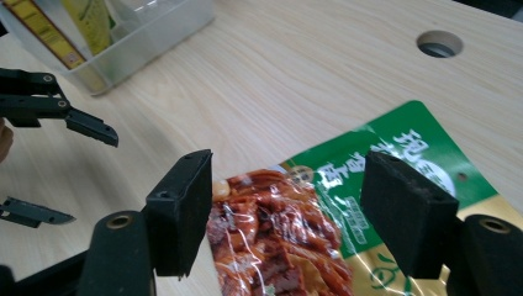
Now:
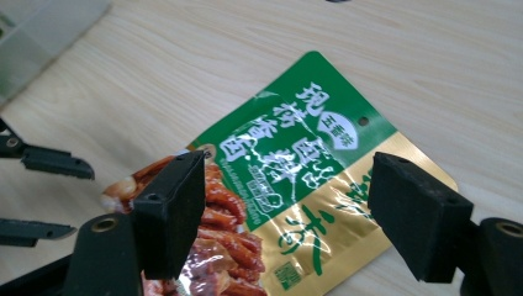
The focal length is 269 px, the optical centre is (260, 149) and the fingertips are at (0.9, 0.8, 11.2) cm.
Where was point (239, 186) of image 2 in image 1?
[335, 213]
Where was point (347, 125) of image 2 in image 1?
[444, 177]
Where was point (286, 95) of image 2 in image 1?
[384, 136]
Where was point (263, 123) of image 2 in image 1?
[360, 158]
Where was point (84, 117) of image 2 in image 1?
[181, 115]
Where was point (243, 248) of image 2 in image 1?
[335, 273]
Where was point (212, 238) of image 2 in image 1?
[306, 257]
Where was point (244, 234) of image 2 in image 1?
[338, 261]
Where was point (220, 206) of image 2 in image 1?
[314, 228]
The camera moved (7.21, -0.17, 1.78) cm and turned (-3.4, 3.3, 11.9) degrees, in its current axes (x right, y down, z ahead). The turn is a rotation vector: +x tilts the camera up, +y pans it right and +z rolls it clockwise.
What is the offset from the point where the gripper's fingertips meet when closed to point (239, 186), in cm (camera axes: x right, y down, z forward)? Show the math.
In image 1: (335, 213)
Lens distortion: small
Corrected for the turn = (335, 213) rotated by (3.4, -3.3, -11.9) degrees = (328, 181)
Shift in x = 328 - 239 = 89 px
Pixels from centre = 328 - 260 = 68 px
Depth = (focal length × move right - pixels from centre × move ahead) / shift = (269 × 7.21 - 68 × 1.78) / 89 = (1939.49 - 121.04) / 89 = 1818.45 / 89 = 20.4 cm
Right of the camera = (x - centre x) × depth / focal length = (239 - 260) × 20.4 / 269 = -1.6 cm
Down from the camera = (y - centre y) × depth / focal length = (186 - 149) × 20.4 / 269 = 2.8 cm
From the fingertips = (right, down, depth) - fingertips = (-1.6, 2.8, 20.4) - (0.9, 0.8, 11.2) = (-2.5, 2.0, 9.2) cm
Between the fingers? no
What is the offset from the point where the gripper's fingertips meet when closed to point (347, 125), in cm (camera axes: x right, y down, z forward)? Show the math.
In image 1: (444, 177)
Lens distortion: small
Corrected for the turn = (444, 177) rotated by (3.4, -3.3, -11.9) degrees = (422, 125)
Shift in x = 422 - 347 = 75 px
Pixels from centre = 422 - 260 = 162 px
Depth = (focal length × move right - pixels from centre × move ahead) / shift = (269 × 7.21 - 162 × 1.78) / 75 = (1939.49 - 288.36) / 75 = 1651.13 / 75 = 22.0 cm
Right of the camera = (x - centre x) × depth / focal length = (347 - 260) × 22.0 / 269 = 7.1 cm
Down from the camera = (y - centre y) × depth / focal length = (125 - 149) × 22.0 / 269 = -2.0 cm
From the fingertips = (right, down, depth) - fingertips = (7.1, -2.0, 22.0) - (0.9, 0.8, 11.2) = (6.2, -2.8, 10.8) cm
Between the fingers? no
